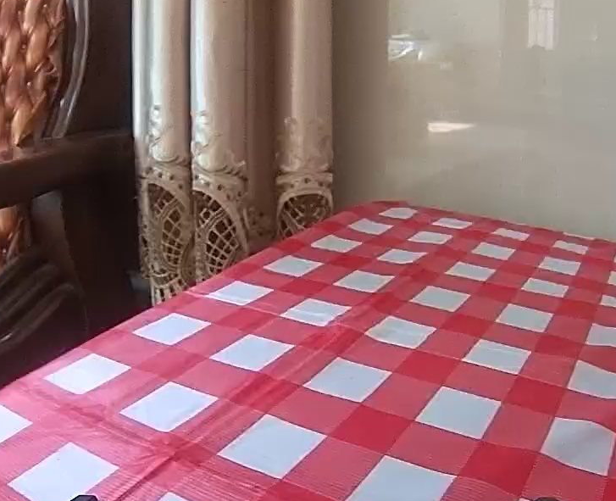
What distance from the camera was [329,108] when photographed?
0.664 meters

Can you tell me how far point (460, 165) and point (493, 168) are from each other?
3.6 centimetres

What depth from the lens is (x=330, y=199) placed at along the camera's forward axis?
69.1 cm

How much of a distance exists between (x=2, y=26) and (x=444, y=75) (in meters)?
0.565

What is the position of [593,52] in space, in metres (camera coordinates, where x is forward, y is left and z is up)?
(0.560, -0.276, 0.203)

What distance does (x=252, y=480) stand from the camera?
0.221 metres

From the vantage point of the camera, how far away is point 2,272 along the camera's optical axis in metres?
0.671

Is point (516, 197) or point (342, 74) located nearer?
point (516, 197)

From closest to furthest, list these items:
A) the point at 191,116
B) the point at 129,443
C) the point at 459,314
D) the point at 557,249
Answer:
the point at 129,443 → the point at 459,314 → the point at 557,249 → the point at 191,116

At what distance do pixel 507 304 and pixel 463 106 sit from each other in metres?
0.313

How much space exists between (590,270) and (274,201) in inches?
13.54

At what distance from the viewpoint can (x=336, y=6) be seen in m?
0.684

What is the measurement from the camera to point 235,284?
419 millimetres

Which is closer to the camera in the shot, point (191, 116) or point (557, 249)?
point (557, 249)

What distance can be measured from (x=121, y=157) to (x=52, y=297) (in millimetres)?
179

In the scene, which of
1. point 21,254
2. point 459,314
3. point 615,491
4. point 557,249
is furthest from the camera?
point 21,254

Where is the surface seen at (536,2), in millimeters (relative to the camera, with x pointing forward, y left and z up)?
(576, -225, 257)

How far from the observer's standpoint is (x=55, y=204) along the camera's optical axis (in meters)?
0.679

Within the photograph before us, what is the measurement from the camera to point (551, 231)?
57.2 cm

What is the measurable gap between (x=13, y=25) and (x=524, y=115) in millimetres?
629

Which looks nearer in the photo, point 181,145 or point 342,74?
point 181,145

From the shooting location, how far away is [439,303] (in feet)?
1.282

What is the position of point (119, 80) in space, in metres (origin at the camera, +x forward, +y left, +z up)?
(0.716, 0.222, 0.208)
